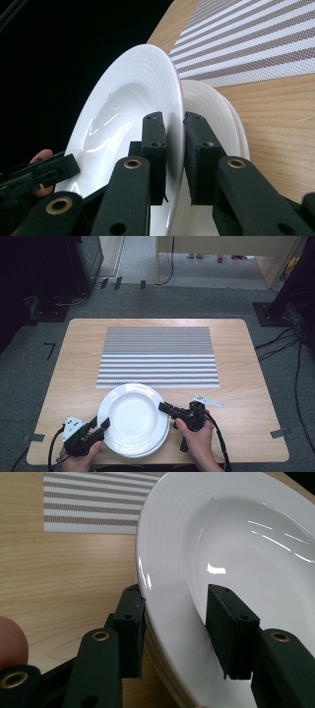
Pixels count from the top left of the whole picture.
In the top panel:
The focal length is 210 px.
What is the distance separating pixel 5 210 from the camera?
21.1cm

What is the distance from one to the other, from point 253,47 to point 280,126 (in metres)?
0.104

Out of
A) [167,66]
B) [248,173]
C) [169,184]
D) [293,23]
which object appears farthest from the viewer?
[293,23]

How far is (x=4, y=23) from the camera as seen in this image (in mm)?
878

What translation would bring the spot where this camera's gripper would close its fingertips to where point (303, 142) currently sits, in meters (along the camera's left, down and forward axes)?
(-0.082, 0.008, 0.019)

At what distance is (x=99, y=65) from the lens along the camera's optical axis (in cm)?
113.2

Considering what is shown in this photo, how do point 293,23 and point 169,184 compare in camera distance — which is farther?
point 293,23

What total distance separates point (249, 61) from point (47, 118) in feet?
3.463

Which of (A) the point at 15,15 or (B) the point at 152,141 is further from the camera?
(A) the point at 15,15

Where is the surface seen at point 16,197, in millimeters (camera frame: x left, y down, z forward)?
(138, 77, 205)

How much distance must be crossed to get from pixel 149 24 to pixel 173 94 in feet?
4.046

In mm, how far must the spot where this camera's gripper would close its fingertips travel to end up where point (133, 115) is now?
105

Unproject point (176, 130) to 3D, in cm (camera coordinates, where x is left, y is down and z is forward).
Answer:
(-0.8, 0.5, 9.5)

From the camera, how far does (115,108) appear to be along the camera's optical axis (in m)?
0.228

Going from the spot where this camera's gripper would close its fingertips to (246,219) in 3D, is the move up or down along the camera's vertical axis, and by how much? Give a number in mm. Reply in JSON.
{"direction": "down", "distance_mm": 18}

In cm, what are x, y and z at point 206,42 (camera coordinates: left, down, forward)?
(-6.9, -10.6, 30.2)

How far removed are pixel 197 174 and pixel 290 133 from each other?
98mm

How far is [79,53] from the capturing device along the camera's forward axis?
3.532 feet

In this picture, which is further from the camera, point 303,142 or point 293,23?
point 293,23

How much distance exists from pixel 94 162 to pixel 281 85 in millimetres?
196

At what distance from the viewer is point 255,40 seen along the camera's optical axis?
0.221 meters

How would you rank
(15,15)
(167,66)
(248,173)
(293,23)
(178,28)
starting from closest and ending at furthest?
(248,173) < (167,66) < (293,23) < (178,28) < (15,15)

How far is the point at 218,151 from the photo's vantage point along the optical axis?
7.4 cm

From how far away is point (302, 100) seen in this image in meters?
0.146

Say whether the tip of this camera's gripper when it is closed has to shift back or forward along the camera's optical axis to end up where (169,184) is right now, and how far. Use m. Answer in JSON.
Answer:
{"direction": "back", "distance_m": 0.021}

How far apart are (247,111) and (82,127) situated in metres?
0.183

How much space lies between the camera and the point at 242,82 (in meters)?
0.201
